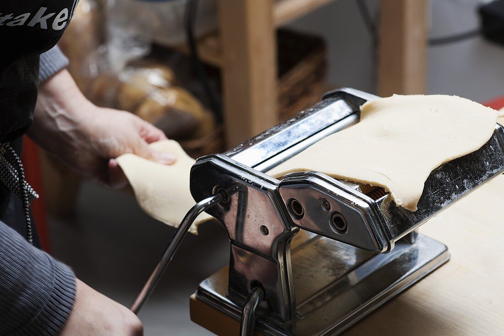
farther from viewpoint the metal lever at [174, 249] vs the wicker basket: wicker basket
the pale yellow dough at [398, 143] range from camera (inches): 32.7
